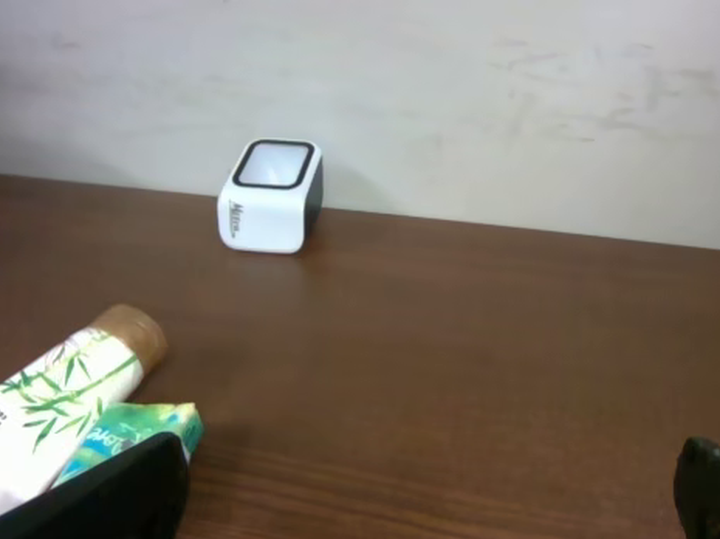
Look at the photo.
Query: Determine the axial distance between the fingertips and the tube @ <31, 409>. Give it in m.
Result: 0.133 m
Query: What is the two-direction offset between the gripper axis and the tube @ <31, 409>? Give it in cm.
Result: 20.7 cm left / 9.9 cm down
